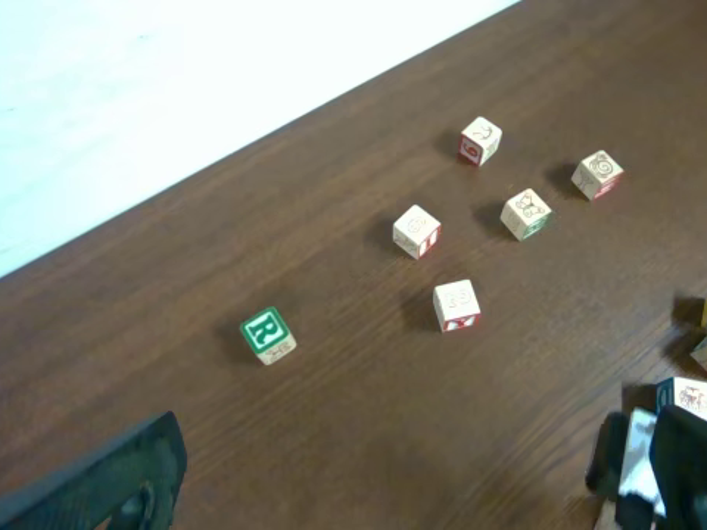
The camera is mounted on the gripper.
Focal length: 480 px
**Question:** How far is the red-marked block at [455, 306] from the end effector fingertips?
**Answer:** Around 29.5 centimetres

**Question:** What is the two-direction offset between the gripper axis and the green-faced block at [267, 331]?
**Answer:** Left 12.0 centimetres, then down 13.8 centimetres

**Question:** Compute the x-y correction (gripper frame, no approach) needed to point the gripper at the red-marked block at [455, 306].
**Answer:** Right 2.8 centimetres, then down 12.9 centimetres

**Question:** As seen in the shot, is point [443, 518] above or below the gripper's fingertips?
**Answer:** Below

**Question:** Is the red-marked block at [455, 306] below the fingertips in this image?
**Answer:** No

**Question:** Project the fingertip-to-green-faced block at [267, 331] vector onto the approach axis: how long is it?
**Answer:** Around 24.0 centimetres

